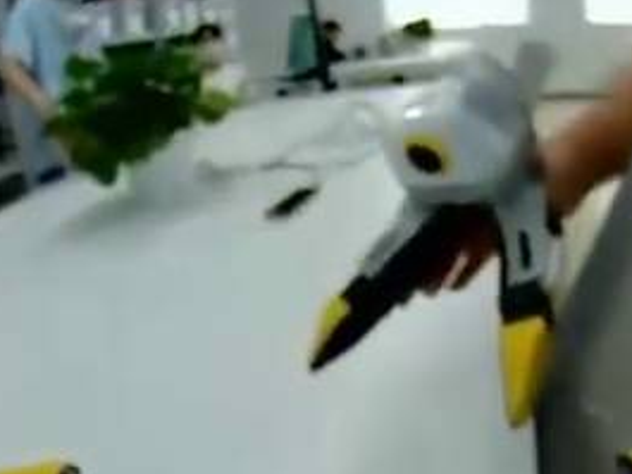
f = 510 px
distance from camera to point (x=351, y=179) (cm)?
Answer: 86.2 centimetres.
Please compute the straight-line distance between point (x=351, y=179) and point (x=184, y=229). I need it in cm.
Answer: 29.3 centimetres.
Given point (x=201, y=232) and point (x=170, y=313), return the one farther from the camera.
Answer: Point (x=201, y=232).
